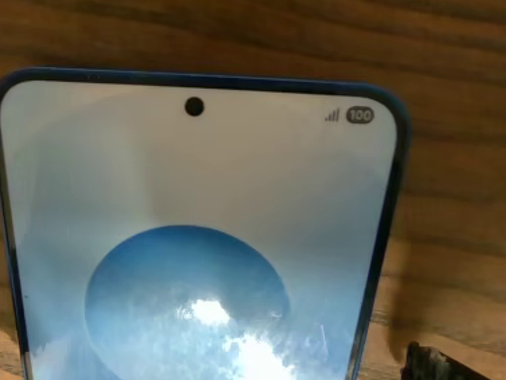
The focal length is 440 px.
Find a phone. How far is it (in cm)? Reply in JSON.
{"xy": [200, 185], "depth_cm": 8.1}
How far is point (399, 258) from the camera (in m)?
0.095
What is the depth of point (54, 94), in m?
0.077
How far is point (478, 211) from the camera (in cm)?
9.0
